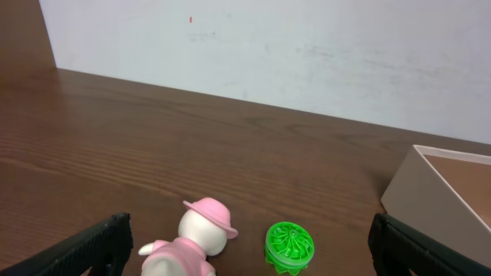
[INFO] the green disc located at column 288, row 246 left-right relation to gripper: right
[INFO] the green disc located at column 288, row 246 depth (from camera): 0.253 metres
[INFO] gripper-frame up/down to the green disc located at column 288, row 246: 0.138 metres down
